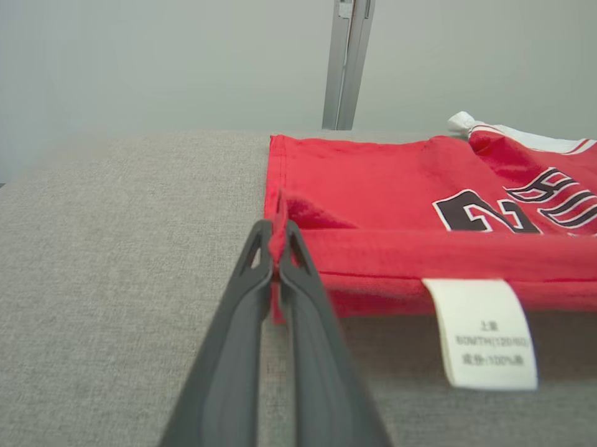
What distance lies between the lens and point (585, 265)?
125mm

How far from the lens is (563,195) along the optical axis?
0.881ft

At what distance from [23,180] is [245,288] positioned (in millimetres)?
370

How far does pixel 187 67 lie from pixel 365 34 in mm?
368

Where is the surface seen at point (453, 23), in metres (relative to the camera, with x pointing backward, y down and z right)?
(-0.594, -0.386, 0.298)

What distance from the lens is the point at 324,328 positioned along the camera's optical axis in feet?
0.218

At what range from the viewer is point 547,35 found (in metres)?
0.617

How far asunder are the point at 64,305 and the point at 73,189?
0.147 meters

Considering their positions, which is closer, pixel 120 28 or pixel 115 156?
pixel 115 156

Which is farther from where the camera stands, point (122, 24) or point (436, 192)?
point (122, 24)

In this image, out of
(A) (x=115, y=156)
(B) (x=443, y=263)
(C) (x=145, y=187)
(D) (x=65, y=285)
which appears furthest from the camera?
(A) (x=115, y=156)

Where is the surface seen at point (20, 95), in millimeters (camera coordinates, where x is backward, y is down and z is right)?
(-611, -296, -637)

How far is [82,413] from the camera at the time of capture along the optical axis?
13.7cm

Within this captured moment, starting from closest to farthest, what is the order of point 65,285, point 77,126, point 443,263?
point 443,263
point 65,285
point 77,126

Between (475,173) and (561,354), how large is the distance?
16.5cm

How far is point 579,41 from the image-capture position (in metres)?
0.626

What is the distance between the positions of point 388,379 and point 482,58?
0.713m

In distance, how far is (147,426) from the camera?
13.7 centimetres

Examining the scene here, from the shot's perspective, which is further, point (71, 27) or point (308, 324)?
point (71, 27)

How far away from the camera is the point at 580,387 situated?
16.8 centimetres

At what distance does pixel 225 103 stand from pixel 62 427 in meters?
0.653

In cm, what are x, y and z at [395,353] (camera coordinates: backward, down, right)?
(-17.4, 7.1, 5.2)

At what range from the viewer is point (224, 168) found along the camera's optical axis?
30.5 cm
